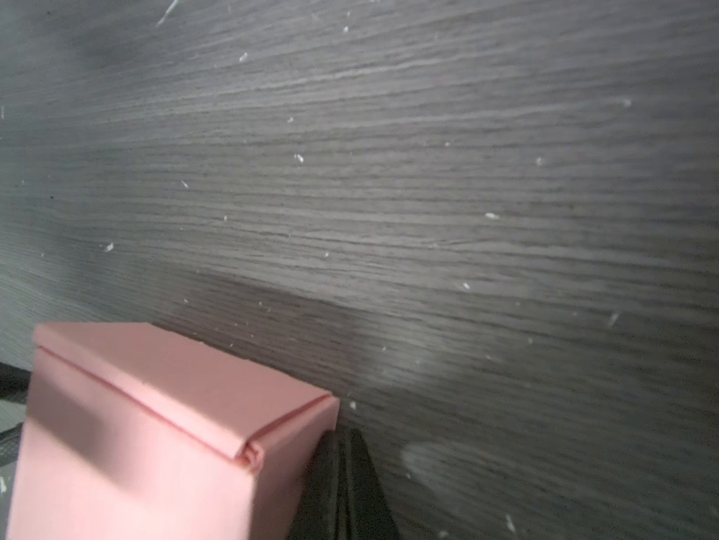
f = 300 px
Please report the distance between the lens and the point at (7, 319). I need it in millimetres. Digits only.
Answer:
191
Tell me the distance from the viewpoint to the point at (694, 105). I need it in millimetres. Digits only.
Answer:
73
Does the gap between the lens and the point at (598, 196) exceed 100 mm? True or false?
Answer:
False.
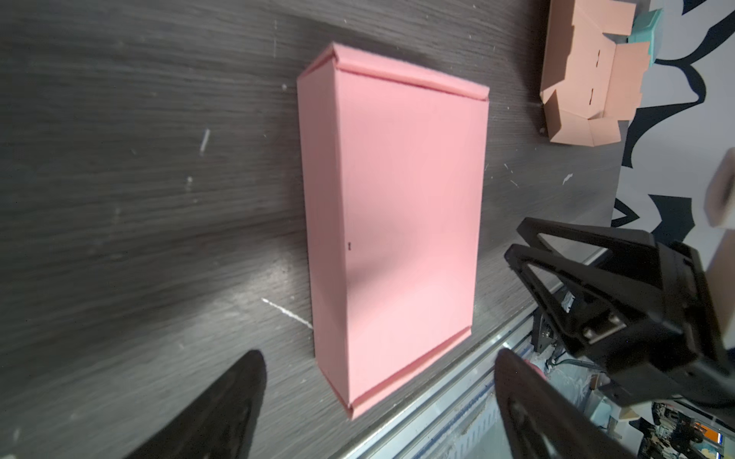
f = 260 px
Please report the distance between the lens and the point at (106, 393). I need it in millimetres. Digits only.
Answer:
104
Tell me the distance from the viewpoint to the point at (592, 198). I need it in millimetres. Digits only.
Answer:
436
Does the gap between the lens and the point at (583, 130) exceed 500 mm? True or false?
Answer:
False.
